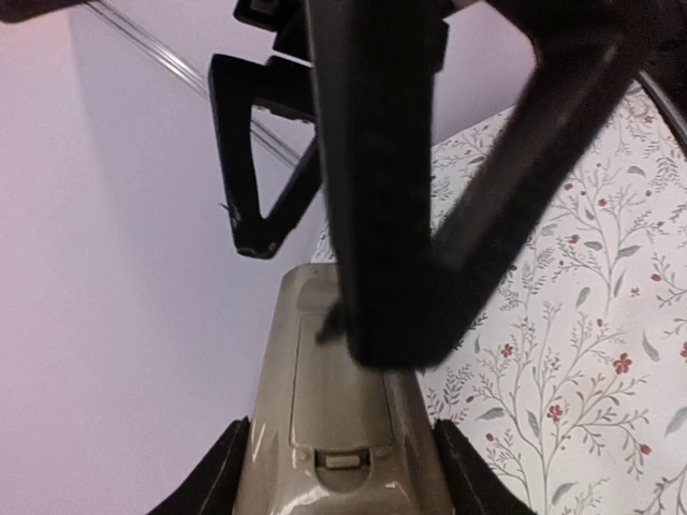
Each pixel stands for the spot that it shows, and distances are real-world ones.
The distance of point (305, 295) from point (50, 388) is about 54 centimetres.
The picture puts point (557, 277) at a depth of 34 centimetres.
Measured from the camera, the farther of point (50, 388) and point (305, 295) is point (50, 388).
Looking at point (501, 429) and point (137, 467), the one further back is point (137, 467).
The real-world distance between point (501, 429) and point (111, 332) is approximately 57 centimetres.
Between point (111, 332) and point (551, 297), the one lying at greater depth is point (111, 332).
